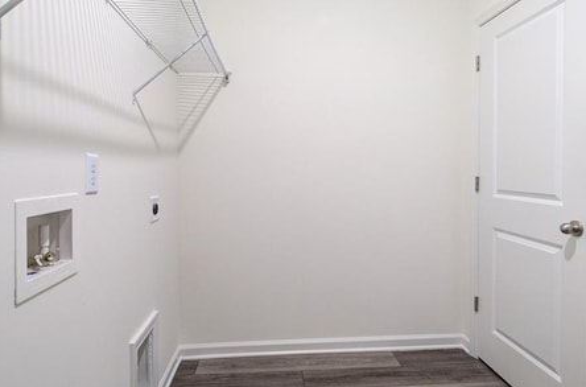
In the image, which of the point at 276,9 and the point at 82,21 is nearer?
the point at 82,21

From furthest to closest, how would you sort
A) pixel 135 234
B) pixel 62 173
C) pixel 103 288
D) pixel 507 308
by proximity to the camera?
1. pixel 507 308
2. pixel 135 234
3. pixel 103 288
4. pixel 62 173

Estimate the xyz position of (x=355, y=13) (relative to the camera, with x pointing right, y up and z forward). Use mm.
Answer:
(394, 1130, 2119)

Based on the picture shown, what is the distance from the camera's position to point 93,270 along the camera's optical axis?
1079 millimetres

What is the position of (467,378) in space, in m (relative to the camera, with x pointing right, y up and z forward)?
(0.96, -1.01, 1.99)

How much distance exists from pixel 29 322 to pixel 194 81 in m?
1.63

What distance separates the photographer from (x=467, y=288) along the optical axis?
2.26m

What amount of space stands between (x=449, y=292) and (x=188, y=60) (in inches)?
83.7

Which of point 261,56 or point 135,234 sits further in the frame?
point 261,56

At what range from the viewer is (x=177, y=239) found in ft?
6.95

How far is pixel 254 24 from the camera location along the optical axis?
6.80 ft

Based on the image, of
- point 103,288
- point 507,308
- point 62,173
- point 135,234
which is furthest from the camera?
point 507,308

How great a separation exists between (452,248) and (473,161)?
58 cm

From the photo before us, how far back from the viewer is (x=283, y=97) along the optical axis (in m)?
2.12

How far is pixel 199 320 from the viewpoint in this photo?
220 centimetres

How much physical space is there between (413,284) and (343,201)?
0.71 metres

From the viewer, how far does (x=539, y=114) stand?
163cm

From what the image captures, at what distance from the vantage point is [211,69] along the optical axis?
6.44 feet

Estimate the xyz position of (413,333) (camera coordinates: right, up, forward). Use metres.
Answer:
(0.78, -0.89, 2.30)

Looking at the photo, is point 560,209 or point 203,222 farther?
point 203,222

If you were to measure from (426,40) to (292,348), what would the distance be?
212 cm

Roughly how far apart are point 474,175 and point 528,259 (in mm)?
584

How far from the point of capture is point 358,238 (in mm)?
2233
